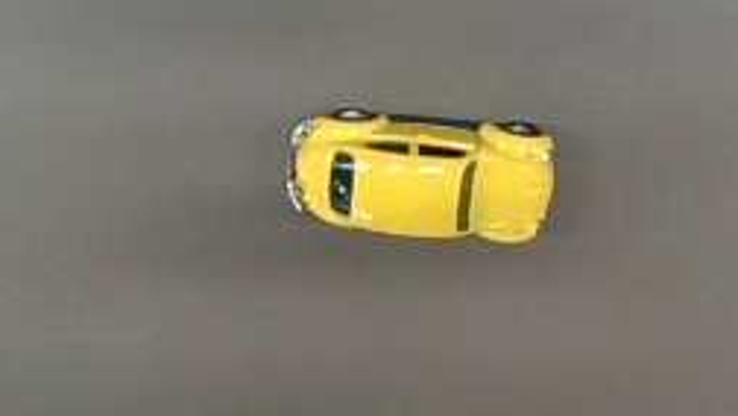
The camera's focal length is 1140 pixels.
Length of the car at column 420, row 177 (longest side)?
10.9cm
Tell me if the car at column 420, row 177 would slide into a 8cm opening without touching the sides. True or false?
true
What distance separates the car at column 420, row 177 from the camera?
44.5cm
